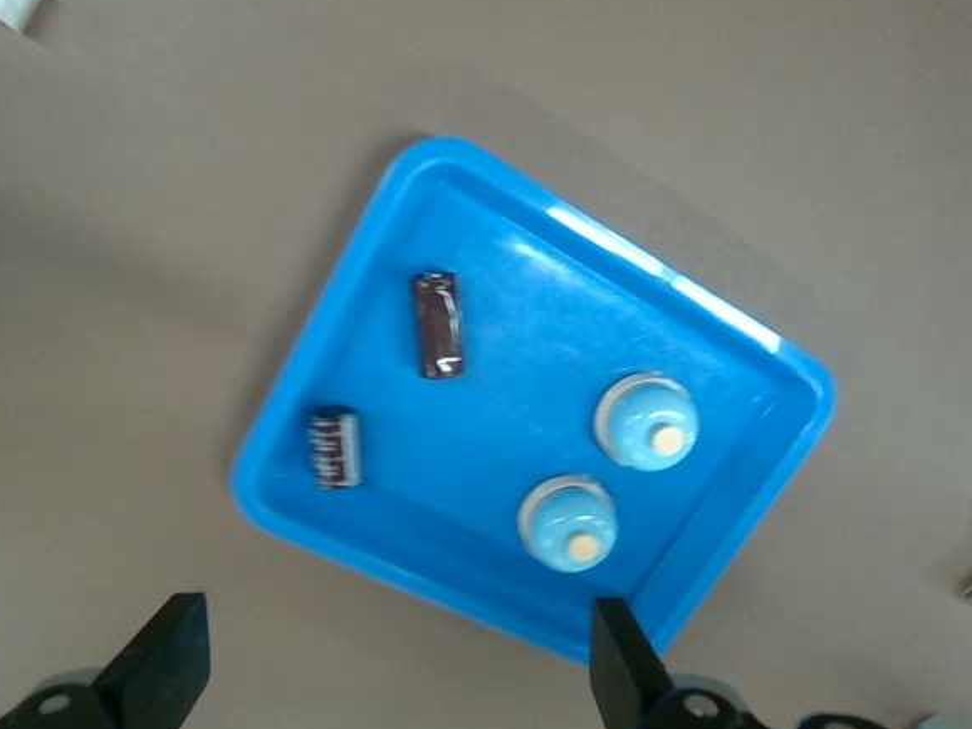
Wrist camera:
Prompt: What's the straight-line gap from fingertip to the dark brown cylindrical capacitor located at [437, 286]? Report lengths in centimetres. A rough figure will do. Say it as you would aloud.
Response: Twenty-four centimetres

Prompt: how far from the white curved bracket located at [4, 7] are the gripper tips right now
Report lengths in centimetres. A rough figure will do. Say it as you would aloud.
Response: Thirty-six centimetres

